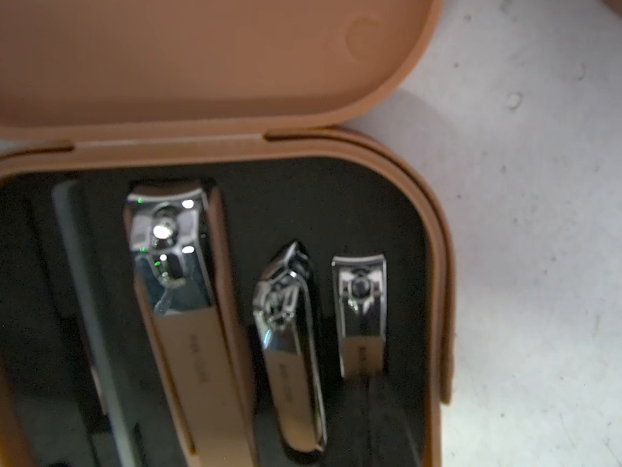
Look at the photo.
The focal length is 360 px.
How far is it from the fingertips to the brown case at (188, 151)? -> 2.8 inches
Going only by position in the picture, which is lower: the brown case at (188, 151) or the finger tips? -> The finger tips
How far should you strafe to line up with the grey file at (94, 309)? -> Left by 2.4 inches
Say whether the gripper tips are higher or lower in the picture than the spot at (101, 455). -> Higher
